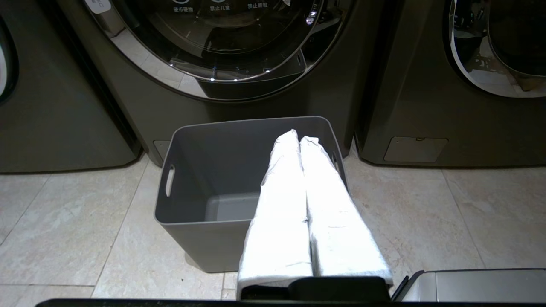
Input: Please give distance of point (460, 257) from point (164, 248). (in mm) A rough figure will do.
Output: approx. 812 mm
Input: Please give distance of the laundry basket at (204, 200) from point (300, 125). (in mm) A rough figure will do.
Output: approx. 357 mm
Input: Please give distance of point (120, 203) from point (102, 50). (in mm) A rough figure will do.
Output: approx. 485 mm
Input: Please give distance of point (153, 186) from point (64, 53). (in mm) A rough figure will do.
Output: approx. 456 mm
Input: Depth estimate for point (64, 53), please. (in mm) A rough figure will do.
Output: approx. 662 mm
Input: Can you tell if point (300, 125) is closer to the camera than the laundry basket at (204, 200)? True or false?
Output: true
Input: I need to know which is nearer the camera, point (153, 186) or point (460, 257).
Output: point (460, 257)
Input: How much further from the camera does point (120, 203) appear to be than point (102, 50)? (in mm) A rough figure will do.
Output: approx. 264 mm
